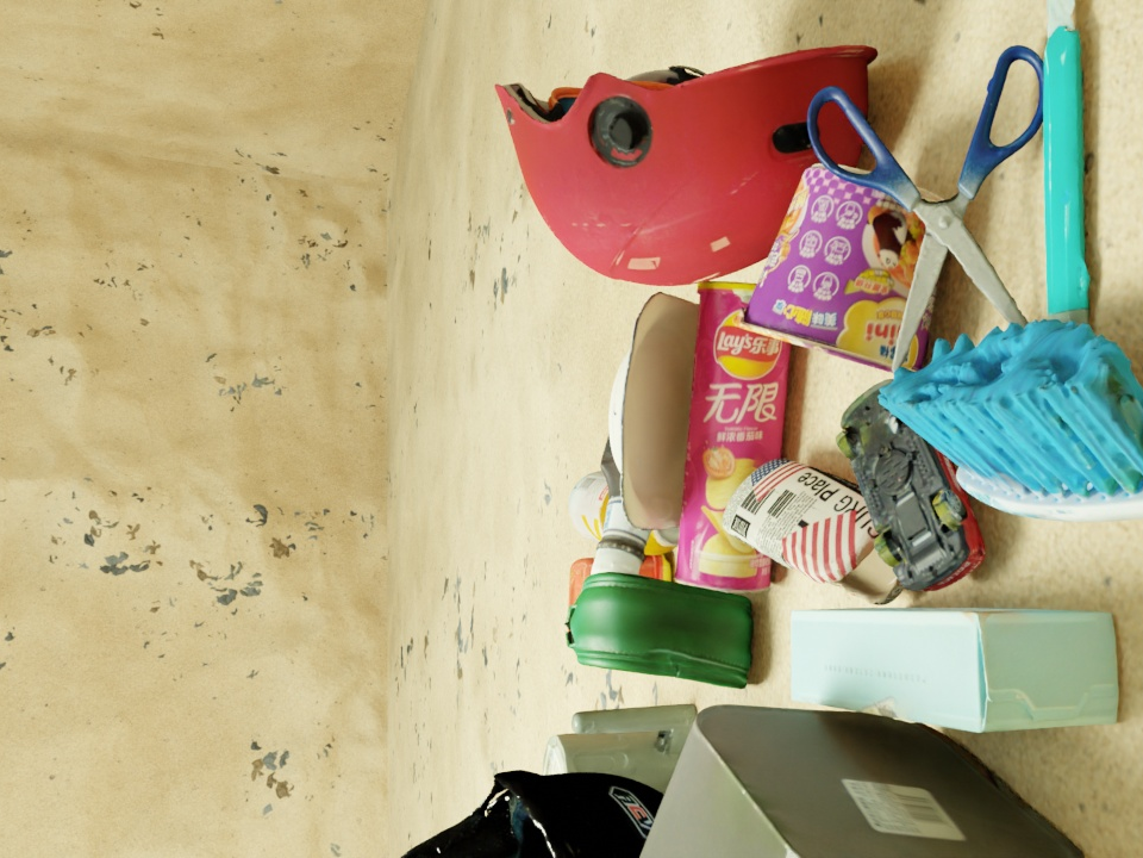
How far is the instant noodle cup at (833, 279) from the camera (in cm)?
60.5
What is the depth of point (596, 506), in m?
0.921
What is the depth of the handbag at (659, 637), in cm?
80.4
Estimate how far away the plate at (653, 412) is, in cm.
78.9
